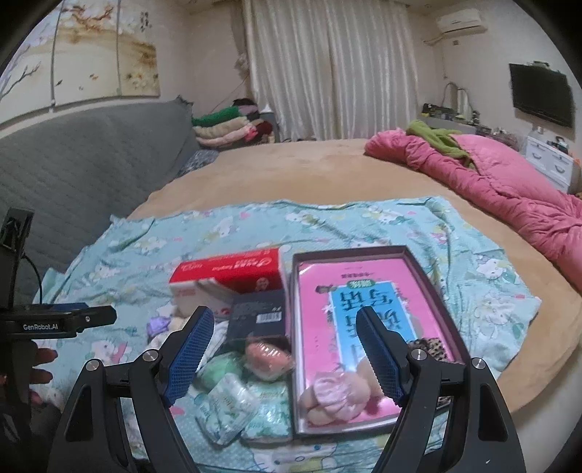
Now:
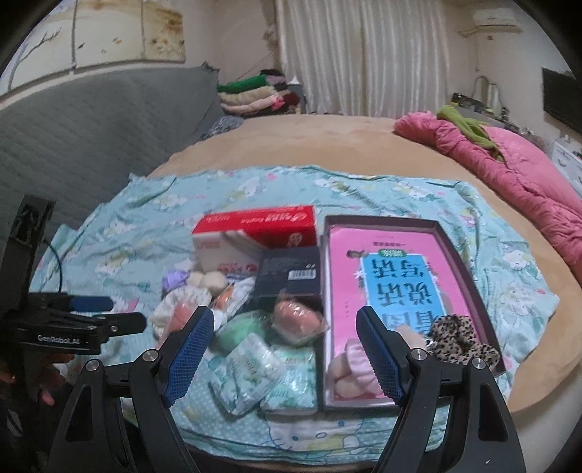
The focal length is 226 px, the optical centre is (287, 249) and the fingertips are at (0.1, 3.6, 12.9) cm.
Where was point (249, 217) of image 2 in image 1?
[219, 265]
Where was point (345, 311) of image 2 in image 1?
[314, 345]
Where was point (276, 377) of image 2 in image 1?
[252, 410]
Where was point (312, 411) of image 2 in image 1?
[287, 438]
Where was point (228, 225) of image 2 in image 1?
[201, 274]
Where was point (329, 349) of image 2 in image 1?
[301, 381]
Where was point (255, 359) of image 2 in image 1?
[231, 396]
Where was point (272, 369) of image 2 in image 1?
[246, 404]
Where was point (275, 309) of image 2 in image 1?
[246, 351]
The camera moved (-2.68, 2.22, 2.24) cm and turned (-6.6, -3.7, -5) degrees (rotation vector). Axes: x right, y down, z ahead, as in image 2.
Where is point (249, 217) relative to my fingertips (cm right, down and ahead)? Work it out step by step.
Match in image 1: (219, 265)
Lens distortion: small
Corrected for the turn = (219, 265) rotated by (6.6, 3.7, 5) degrees = (235, 234)
Disparity in y = 234 - 217 = 17 px
Pixels from centre = 234 - 249 = -15 px
Depth = (focal length * move down - pixels from centre * move ahead) / disparity = (226 * 2.22 - (-15) * 2.24) / 17 = (501.72 - (-33.6)) / 17 = 535.32 / 17 = 31.5 cm
Right of the camera = (x - centre x) * depth / focal length = (249 - 287) * 31.5 / 226 = -5.3 cm
Down from the camera = (y - centre y) * depth / focal length = (217 - 249) * 31.5 / 226 = -4.5 cm
From the fingertips = (right, down, depth) - fingertips = (-5.3, -4.5, 31.5) - (0.1, 3.6, 12.9) = (-5.4, -8.1, 18.6) cm
Is that point where the fingertips would close? no
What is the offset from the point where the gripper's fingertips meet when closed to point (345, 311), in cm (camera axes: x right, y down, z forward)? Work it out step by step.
Match in image 1: (314, 345)
Lens distortion: small
Corrected for the turn = (314, 345) rotated by (6.6, 3.7, 5) degrees = (320, 319)
Disparity in x = 320 - 345 = -25 px
Pixels from centre = 320 - 287 = 33 px
Depth = (focal length * move right - pixels from centre * move ahead) / disparity = (226 * (-2.68) - 33 * 2.24) / (-25) = (-605.68 - 73.92) / (-25) = -679.6 / (-25) = 27.2 cm
Right of the camera: about 7.3 cm
Down from the camera: about 7.9 cm
From the fingertips = (right, down, depth) - fingertips = (7.3, 7.9, 27.2) - (0.1, 3.6, 12.9) = (7.2, 4.3, 14.3) cm
Is that point where the fingertips would close? no
